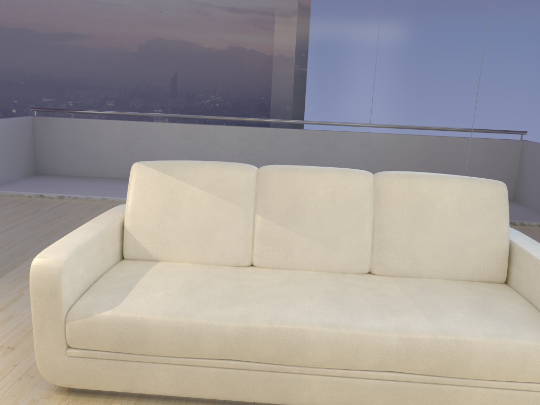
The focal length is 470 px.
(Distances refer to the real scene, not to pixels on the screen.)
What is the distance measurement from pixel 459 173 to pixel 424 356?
339 centimetres

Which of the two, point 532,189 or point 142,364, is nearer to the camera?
point 142,364

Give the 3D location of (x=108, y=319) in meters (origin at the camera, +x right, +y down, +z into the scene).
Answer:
(-0.61, 0.44, 1.77)

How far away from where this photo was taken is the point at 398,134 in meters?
4.65

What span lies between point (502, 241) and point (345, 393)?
41.7 inches

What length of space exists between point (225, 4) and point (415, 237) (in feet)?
29.7

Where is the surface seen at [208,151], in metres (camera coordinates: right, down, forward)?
(-0.78, -0.64, 5.92)

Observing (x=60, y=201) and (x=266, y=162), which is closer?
(x=60, y=201)

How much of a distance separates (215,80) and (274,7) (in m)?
2.27

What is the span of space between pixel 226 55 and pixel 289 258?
8.76 m

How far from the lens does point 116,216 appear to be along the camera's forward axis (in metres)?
2.33

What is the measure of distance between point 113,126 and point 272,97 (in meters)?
2.38

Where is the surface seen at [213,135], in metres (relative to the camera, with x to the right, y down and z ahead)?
(-0.70, -0.84, 5.87)

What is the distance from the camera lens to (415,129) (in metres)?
4.63

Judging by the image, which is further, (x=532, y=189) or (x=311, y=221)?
(x=532, y=189)

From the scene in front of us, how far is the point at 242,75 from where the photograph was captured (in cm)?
1055

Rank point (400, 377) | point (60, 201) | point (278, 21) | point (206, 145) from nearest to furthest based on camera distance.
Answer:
point (400, 377) < point (278, 21) < point (60, 201) < point (206, 145)

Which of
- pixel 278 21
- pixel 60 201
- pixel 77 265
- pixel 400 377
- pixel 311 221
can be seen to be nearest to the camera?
pixel 400 377

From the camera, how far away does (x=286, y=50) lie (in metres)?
4.54

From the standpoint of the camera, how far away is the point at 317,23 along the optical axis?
4463mm

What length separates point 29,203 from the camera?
15.6ft

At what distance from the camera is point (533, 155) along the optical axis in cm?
462

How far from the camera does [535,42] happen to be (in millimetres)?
4387
